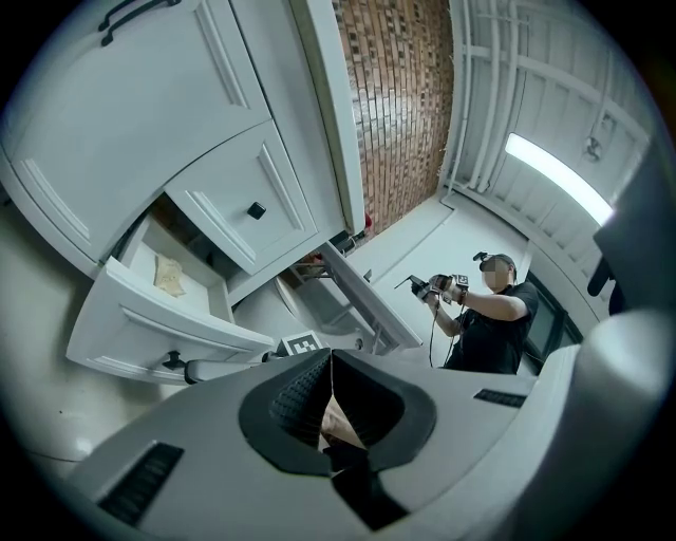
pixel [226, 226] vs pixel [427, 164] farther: pixel [427, 164]
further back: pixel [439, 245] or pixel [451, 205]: pixel [451, 205]
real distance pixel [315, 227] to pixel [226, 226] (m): 0.22
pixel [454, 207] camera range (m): 1.57
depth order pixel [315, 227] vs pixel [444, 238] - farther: pixel [444, 238]
